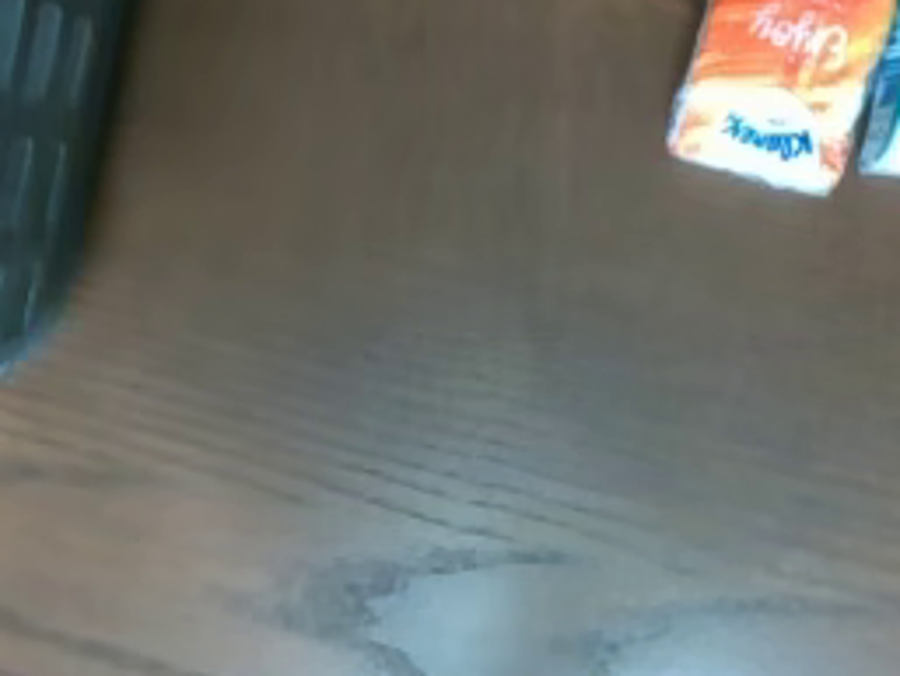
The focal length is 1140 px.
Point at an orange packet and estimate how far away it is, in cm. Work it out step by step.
Location: (803, 1)
Opposite edges: (702, 28), (866, 79)
Span in the image = √((866 - 702)² + (79 - 28)²) = 172 px
Real span ≈ 5.0 cm
Depth = focal length · real span / span in the image = 1140 · 5.0 / 172 = 33.1 cm
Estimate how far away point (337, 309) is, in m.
0.381
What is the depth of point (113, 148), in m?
0.377
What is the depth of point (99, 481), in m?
0.393
